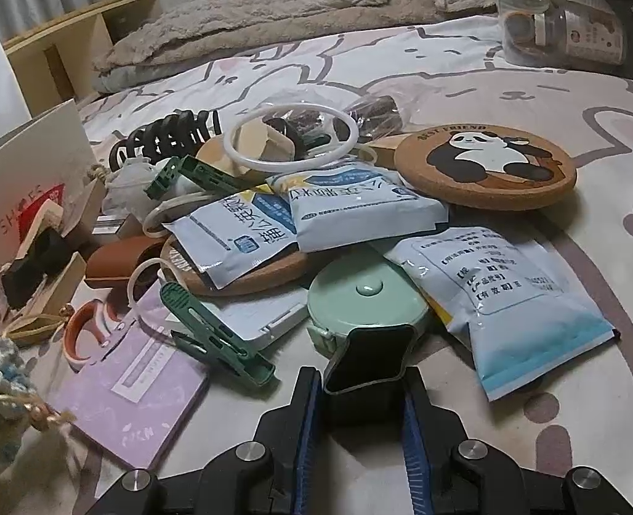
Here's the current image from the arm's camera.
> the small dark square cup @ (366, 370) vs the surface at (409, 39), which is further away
surface at (409, 39)
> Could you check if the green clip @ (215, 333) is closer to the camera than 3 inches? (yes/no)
no
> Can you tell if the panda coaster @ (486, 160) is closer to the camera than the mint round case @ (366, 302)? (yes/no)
no
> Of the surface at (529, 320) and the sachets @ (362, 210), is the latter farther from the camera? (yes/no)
yes
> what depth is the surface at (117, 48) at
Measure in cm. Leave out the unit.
90.2
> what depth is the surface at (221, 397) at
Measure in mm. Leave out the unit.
133
